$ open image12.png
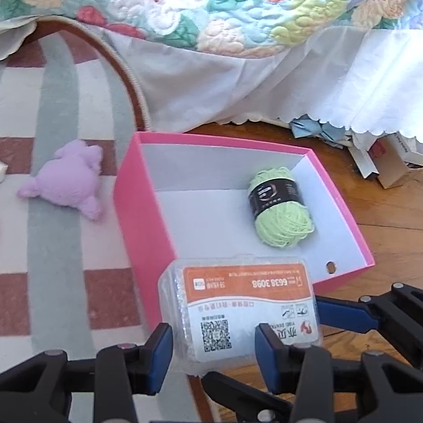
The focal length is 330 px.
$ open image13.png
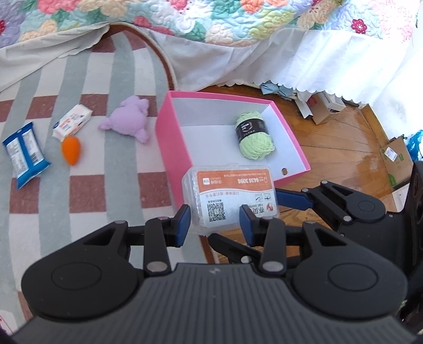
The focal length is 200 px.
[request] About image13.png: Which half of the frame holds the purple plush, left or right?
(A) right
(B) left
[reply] (B) left
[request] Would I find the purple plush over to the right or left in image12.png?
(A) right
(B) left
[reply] (B) left
